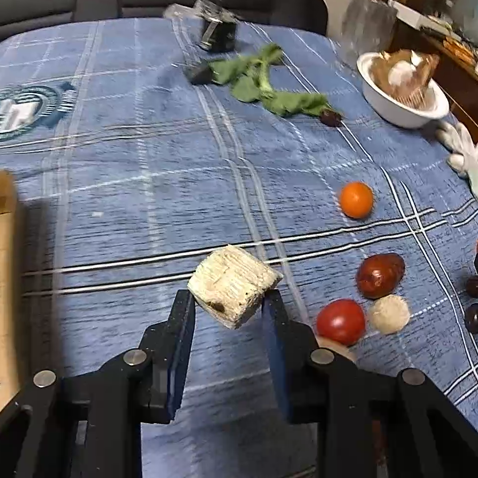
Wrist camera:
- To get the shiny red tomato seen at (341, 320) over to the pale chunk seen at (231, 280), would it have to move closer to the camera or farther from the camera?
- Closer.
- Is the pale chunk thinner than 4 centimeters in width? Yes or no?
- Yes.
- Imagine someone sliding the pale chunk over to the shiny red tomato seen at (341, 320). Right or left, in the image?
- Right.
